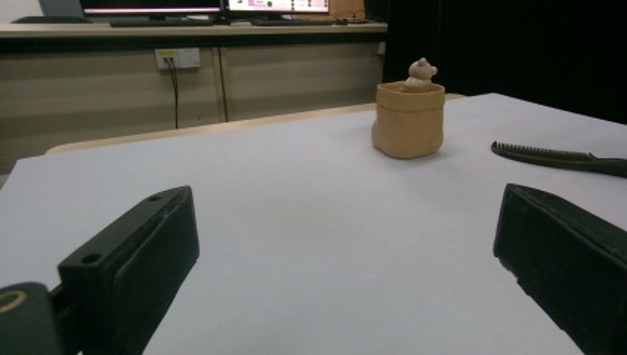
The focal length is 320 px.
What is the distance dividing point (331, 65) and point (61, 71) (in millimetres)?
1158

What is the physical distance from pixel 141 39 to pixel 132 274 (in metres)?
1.438

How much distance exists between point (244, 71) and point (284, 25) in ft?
0.922

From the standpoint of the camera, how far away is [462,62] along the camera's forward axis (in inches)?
46.44

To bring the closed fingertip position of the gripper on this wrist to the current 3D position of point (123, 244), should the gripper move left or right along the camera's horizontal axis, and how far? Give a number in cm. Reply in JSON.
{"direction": "left", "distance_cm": 4.8}

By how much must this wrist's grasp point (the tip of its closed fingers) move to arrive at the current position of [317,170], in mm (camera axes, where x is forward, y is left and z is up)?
(235, 6, 15)

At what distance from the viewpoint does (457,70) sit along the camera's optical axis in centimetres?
120.2

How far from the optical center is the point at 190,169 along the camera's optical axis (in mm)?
346

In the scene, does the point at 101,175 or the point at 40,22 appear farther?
the point at 40,22

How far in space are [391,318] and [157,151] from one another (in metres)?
0.326

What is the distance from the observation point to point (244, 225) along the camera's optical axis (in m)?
0.262

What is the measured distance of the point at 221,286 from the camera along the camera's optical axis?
0.206 m

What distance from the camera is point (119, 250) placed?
0.205 ft

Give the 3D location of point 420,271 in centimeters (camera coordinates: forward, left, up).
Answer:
(21.9, -7.3, -6.4)

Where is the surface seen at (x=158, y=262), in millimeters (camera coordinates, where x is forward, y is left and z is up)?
(74, 36, -20)

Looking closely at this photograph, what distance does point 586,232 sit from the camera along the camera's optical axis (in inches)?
2.55

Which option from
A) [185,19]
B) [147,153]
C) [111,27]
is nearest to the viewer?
[147,153]

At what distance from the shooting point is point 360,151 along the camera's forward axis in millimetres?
394

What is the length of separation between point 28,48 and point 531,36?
5.401 feet

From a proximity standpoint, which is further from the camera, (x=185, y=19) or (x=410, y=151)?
(x=185, y=19)

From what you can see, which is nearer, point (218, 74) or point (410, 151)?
point (410, 151)

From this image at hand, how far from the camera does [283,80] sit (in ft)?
5.229

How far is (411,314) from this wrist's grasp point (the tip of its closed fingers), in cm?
11.6

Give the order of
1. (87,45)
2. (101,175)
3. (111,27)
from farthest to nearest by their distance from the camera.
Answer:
1. (111,27)
2. (87,45)
3. (101,175)

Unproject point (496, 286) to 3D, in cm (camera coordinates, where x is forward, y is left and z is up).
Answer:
(20.9, -11.9, -7.1)

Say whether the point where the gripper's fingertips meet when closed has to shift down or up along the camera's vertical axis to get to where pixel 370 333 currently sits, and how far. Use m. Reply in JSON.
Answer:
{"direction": "down", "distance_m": 0.079}

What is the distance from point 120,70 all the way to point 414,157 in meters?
1.314
